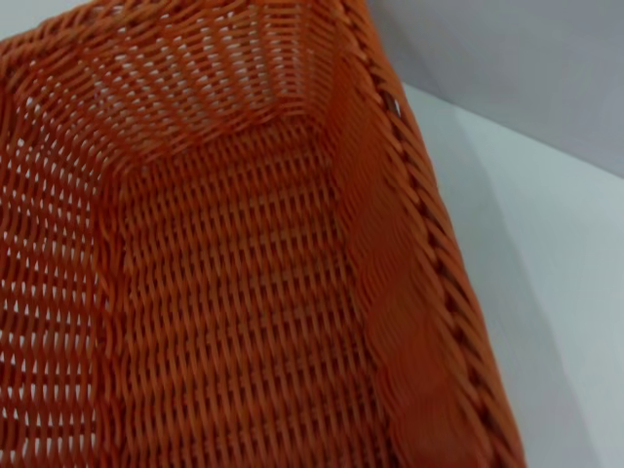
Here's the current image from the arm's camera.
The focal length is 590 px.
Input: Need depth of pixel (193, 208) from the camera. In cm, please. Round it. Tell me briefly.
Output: Pixel (193, 208) sits about 34 centimetres away.
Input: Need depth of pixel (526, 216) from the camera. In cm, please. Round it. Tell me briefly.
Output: Pixel (526, 216) sits about 30 centimetres away.
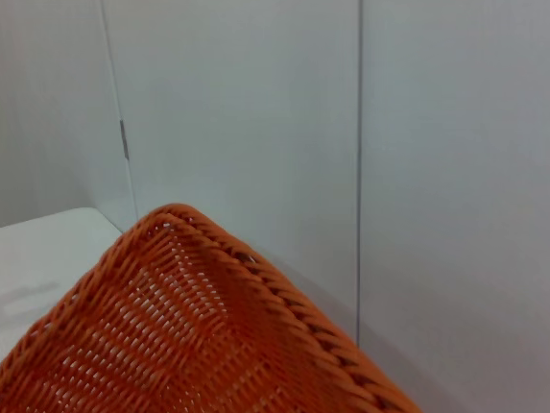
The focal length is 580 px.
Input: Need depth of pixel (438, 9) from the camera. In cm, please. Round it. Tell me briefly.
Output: Pixel (438, 9) sits about 25 centimetres away.
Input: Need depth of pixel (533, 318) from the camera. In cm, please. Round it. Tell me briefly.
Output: Pixel (533, 318) sits about 26 centimetres away.
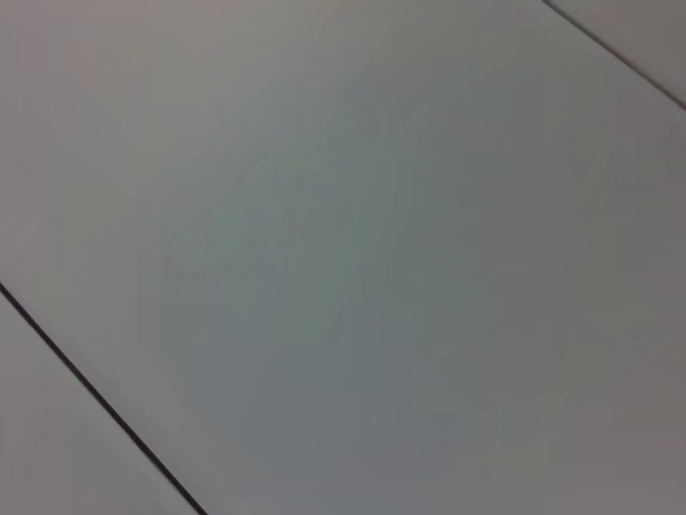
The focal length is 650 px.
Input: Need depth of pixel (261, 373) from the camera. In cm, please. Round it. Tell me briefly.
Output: Pixel (261, 373) sits about 37 centimetres away.
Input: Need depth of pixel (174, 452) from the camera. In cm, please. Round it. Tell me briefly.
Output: Pixel (174, 452) sits about 36 centimetres away.
